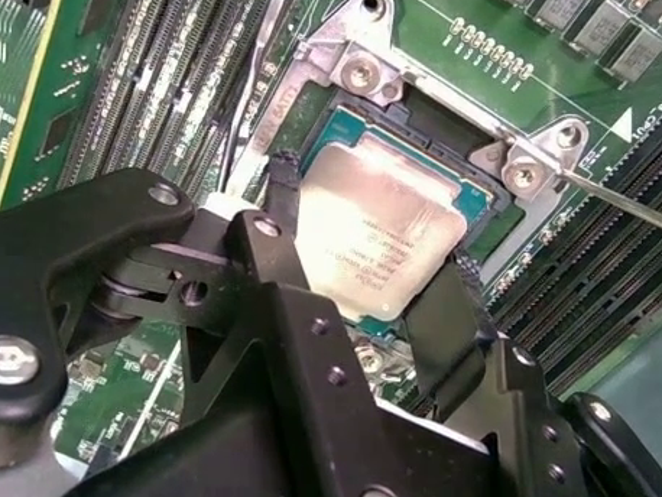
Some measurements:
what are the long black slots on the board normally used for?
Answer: they're normally used for plugging memory modules into the board.
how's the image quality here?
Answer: a bit soft, with bright glare on the metal
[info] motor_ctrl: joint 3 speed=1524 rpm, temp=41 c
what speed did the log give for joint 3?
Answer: the log gave a speed of 1524 rpm for joint 3.
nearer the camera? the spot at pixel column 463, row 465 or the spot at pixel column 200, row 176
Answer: The spot at pixel column 463, row 465.
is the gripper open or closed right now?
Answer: partly open, around the chip
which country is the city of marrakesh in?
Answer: marrakesh is in morocco.
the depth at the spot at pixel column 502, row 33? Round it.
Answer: 13 cm.
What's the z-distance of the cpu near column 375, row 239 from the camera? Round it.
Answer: 14 cm.
